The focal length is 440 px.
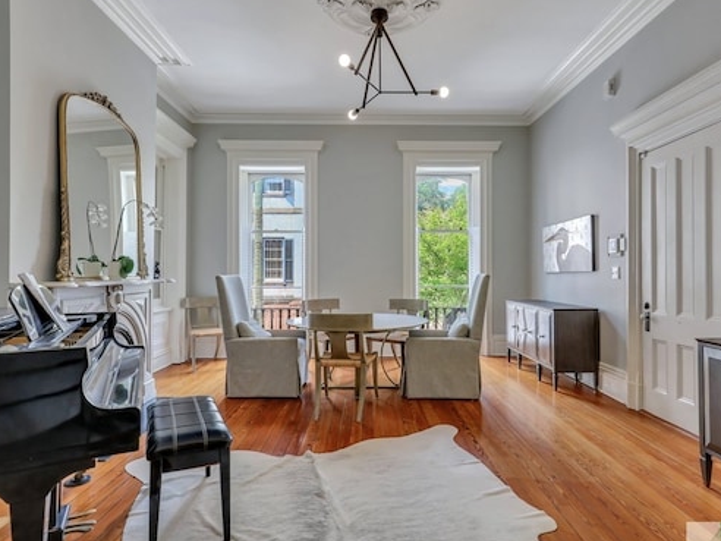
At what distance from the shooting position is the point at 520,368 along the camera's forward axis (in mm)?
4967

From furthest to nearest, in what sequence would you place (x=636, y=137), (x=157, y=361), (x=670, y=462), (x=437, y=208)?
(x=437, y=208), (x=157, y=361), (x=636, y=137), (x=670, y=462)

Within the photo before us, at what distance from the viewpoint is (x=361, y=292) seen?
5.70 metres

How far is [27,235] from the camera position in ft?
8.40

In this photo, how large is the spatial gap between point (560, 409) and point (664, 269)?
1346mm

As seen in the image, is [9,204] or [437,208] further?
[437,208]

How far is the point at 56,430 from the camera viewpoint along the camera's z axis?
1355 mm

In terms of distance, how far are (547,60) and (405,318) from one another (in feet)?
9.30

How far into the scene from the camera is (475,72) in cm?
447

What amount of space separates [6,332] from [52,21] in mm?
2052

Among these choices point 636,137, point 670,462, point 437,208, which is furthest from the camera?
point 437,208

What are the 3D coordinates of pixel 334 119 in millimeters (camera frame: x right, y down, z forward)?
(-321, -1920, 5649)

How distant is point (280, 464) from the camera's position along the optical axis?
8.44 feet

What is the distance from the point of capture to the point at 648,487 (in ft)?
7.50

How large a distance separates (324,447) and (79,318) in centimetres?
160

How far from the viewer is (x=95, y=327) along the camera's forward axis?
7.02ft

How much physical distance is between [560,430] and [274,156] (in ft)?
14.5

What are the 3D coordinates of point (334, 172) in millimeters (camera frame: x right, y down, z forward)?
(-324, -1260, 5697)

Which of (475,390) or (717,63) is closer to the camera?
(717,63)

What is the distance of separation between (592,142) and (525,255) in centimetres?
187

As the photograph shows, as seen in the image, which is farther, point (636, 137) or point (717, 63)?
point (636, 137)

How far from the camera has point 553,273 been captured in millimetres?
5009

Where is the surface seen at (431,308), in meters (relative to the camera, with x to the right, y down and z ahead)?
(0.96, 0.51, 5.94)
